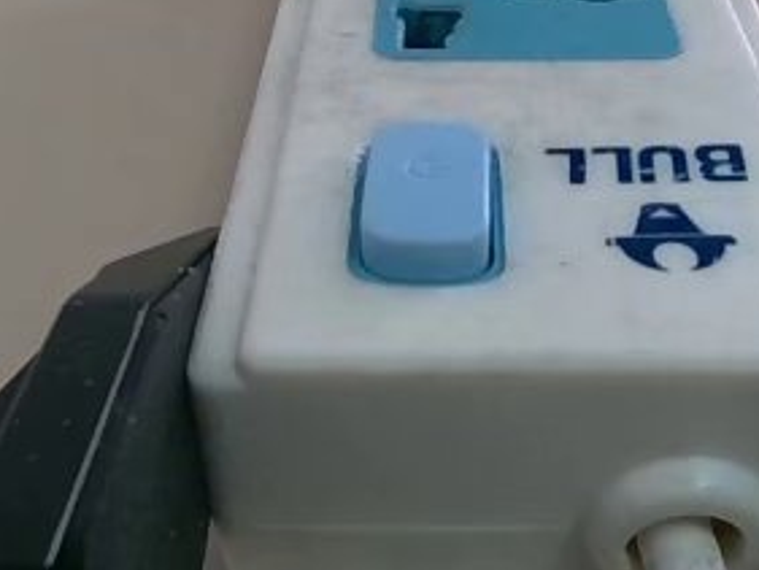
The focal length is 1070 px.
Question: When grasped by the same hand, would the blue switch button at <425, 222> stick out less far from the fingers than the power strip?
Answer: yes

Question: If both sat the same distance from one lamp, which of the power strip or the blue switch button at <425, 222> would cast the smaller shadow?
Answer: the blue switch button

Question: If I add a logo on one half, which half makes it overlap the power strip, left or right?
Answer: right

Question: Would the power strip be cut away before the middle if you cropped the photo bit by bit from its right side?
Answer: yes

